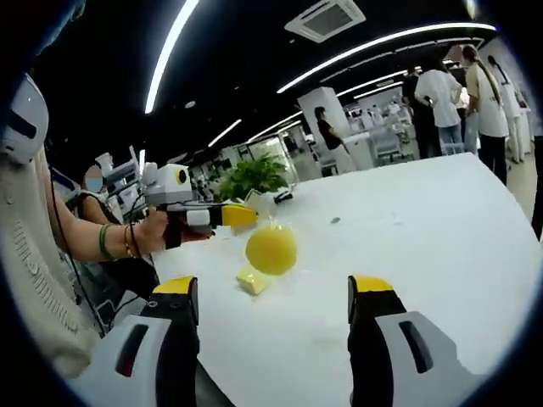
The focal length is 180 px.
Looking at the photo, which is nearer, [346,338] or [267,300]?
[346,338]

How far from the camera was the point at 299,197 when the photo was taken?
107.7cm

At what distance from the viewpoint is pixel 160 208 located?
0.771 ft

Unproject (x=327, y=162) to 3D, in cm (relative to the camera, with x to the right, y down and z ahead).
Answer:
(113.1, -78.5, 350.7)

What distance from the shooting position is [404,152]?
94.42 inches

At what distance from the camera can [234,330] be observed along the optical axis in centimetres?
32.1

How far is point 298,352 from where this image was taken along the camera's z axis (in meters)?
0.23

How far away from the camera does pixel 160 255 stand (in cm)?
110.7

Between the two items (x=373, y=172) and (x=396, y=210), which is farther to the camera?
(x=373, y=172)

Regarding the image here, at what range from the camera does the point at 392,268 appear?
0.30 m

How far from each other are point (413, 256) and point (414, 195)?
31.8 centimetres

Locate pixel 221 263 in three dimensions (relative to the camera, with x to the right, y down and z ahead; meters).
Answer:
(-0.210, 0.254, 0.672)

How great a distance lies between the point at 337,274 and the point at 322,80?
588.6 centimetres

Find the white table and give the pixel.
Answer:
(441, 246)

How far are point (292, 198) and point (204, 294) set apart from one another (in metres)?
0.77

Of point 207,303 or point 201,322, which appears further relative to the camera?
point 207,303

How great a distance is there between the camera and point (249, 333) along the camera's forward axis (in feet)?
0.99

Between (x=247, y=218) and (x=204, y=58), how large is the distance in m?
2.83
